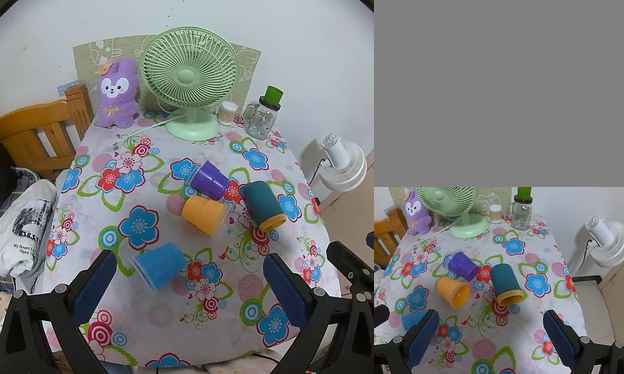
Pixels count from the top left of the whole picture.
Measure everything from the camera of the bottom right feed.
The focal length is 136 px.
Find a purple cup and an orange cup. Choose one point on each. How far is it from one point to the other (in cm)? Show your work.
Purple cup: pixel (462, 266), depth: about 37.4 cm
Orange cup: pixel (453, 291), depth: about 30.6 cm
Offset in the image plane: about 6.3 cm
Depth offset = 37.4 - 30.6 = 6.8 cm
Total distance = sqrt(offset in the image plane^2 + depth offset^2) = sqrt(6.3^2 + 6.8^2) = 9.3 cm
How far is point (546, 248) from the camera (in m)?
0.478
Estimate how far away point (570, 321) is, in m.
0.311
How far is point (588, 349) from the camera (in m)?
0.056
